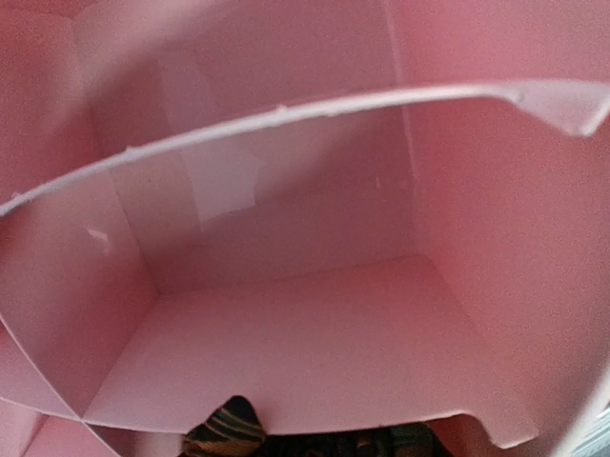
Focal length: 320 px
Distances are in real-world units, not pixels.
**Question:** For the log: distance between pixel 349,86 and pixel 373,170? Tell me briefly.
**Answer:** approx 3 centimetres

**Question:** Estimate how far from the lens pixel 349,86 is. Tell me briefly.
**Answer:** Looks like 9 centimetres.

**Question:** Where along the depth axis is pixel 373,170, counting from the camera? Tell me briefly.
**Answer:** About 10 centimetres.

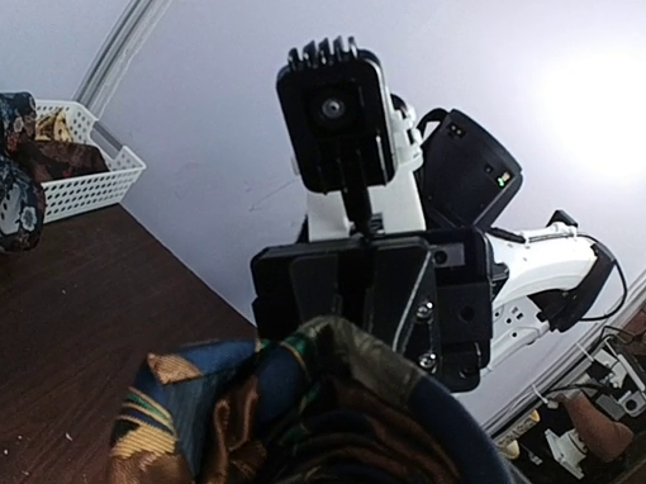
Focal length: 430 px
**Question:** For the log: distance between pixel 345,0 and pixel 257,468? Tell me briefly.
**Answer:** approx 70 centimetres

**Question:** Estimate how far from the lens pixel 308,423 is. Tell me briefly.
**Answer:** Looks like 8 centimetres.

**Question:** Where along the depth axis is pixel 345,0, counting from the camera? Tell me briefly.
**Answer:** About 62 centimetres.

